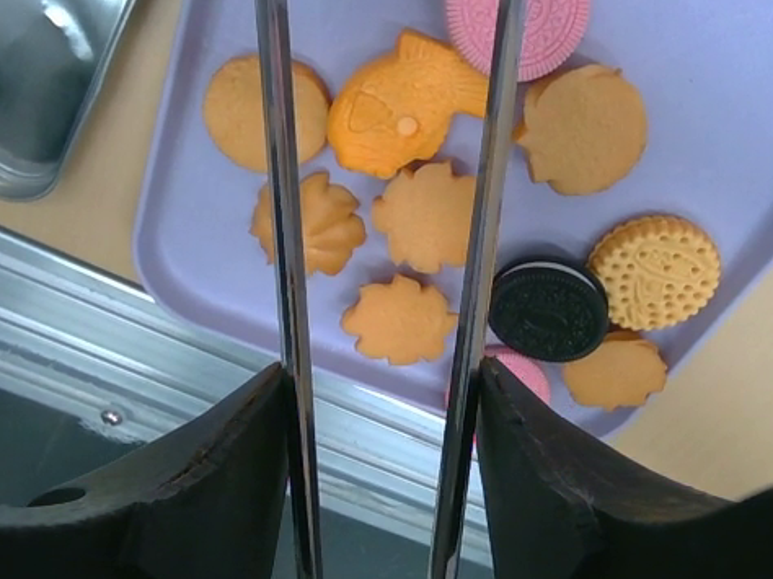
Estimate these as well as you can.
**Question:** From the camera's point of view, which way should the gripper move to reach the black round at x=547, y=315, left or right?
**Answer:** right

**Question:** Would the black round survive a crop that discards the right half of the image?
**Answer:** no

